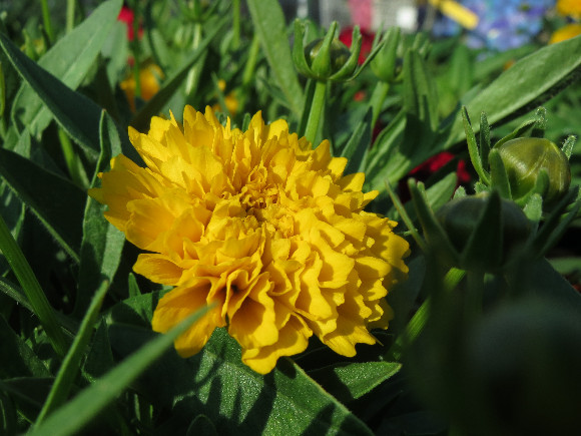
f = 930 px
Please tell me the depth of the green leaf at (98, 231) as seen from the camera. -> 0.190m.
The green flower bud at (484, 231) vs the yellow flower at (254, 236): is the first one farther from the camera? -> Nope.
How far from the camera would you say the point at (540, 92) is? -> 0.228m.
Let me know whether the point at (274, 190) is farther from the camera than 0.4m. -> Nope.
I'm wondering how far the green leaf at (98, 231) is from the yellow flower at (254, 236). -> 0.043m.
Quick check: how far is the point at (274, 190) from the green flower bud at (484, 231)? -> 0.049m.
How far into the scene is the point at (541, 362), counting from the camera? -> 0.112m.
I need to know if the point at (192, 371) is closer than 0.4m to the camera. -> Yep.
